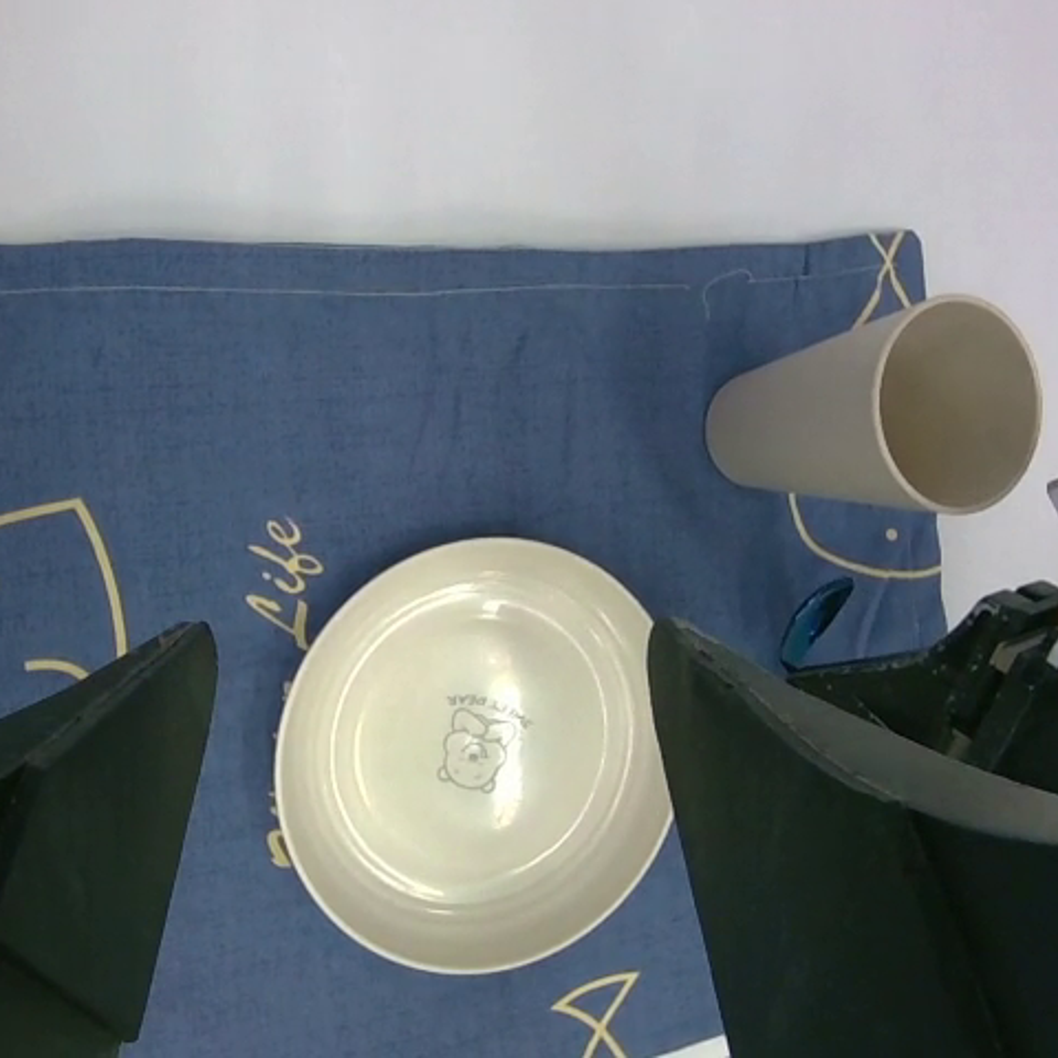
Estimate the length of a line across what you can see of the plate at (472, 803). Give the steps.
Physical span ~ 19.6 cm
Opposite edges: (445, 547), (491, 970)
Span in pixels = sqrt((491 - 445)**2 + (970 - 547)**2) = 425 px
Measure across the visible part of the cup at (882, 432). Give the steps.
Physical span ~ 7.8 cm
Opposite edges: (843, 332), (911, 507)
Span in pixels = sqrt((911 - 843)**2 + (507 - 332)**2) = 188 px
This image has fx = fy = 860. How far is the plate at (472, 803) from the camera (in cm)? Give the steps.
Distance from the camera = focal length * physical span / span in pixels = 860 * 19.6 / 425 = 39.7 cm
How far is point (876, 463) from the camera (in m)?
0.333
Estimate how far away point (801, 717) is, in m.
0.098
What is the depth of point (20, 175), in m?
0.351
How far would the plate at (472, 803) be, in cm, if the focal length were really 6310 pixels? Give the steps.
Distance from the camera = focal length * physical span / span in pixels = 6310 * 19.6 / 425 = 291.0 cm
